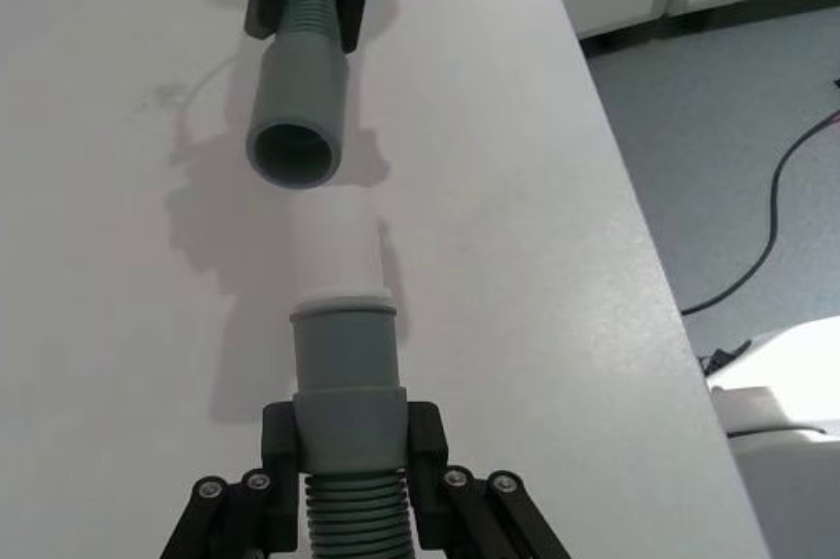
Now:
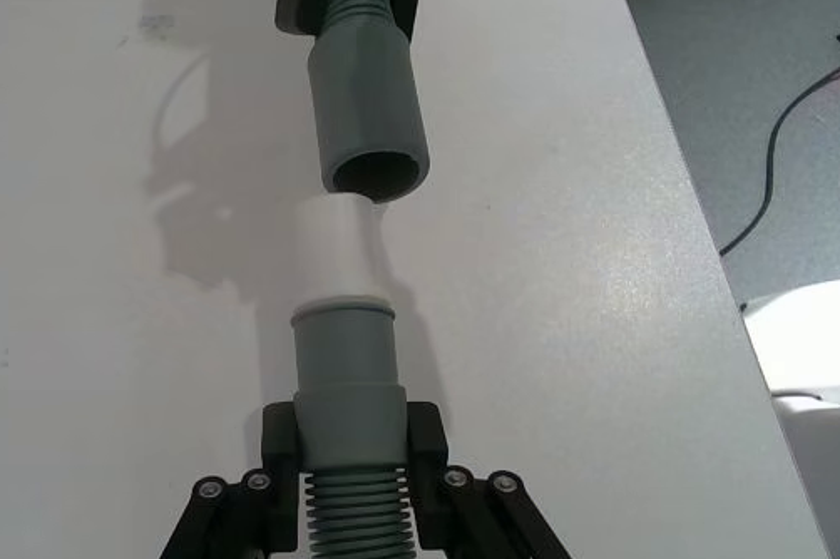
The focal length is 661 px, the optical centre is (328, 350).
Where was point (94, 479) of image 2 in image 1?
[103, 498]
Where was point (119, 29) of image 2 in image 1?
[134, 94]
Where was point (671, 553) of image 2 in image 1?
out of view
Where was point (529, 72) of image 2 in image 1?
[501, 127]
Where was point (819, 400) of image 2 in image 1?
[823, 434]
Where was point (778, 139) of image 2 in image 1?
[781, 180]
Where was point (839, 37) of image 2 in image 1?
[836, 82]
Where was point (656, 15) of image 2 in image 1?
[656, 65]
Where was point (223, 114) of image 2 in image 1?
[225, 168]
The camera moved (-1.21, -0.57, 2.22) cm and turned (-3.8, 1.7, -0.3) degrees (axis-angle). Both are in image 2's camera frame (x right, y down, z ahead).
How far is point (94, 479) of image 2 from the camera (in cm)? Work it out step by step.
Match in image 1: (103, 498)
Lens distortion: small
Without the rotation = (103, 498) rotated by (3.8, -1.7, 0.3) degrees = (83, 453)
Shift in y = 453 - 479 = -26 px
Pixels from centre = 453 - 350 = 103 px
Depth = (focal length × move down - pixels from centre × move ahead) / shift = (661 × (-0.57) - 103 × 2.22) / (-26) = (-376.77 - 228.66) / (-26) = -605.43 / (-26) = 23.3 cm
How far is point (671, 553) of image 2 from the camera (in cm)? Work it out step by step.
Match in image 1: out of view, so can't triangulate
Depth ≈ 19.5 cm
